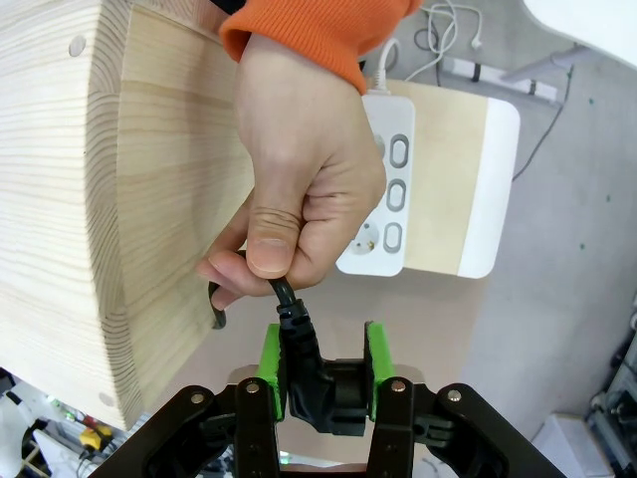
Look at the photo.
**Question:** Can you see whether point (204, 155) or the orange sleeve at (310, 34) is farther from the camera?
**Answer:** Point (204, 155) is the farther one.

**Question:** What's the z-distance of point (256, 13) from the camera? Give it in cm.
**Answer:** Close to 12.4 cm.

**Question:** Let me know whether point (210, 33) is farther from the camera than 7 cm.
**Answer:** yes

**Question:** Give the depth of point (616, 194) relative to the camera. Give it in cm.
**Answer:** I'd estimate 117.6 cm.

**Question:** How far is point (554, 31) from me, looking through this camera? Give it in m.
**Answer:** Point (554, 31) sits about 0.346 m away.

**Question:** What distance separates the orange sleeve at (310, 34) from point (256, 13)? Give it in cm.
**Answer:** Straight line: 2.4 cm.

